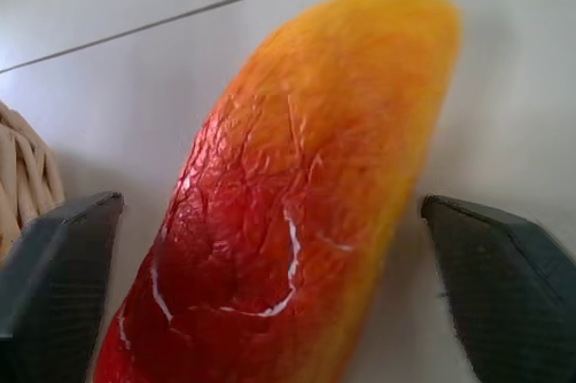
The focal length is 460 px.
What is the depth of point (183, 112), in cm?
14.9
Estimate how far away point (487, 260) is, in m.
0.073
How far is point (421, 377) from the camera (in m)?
0.085
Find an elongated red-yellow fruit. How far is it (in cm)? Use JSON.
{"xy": [279, 244], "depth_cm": 7.5}
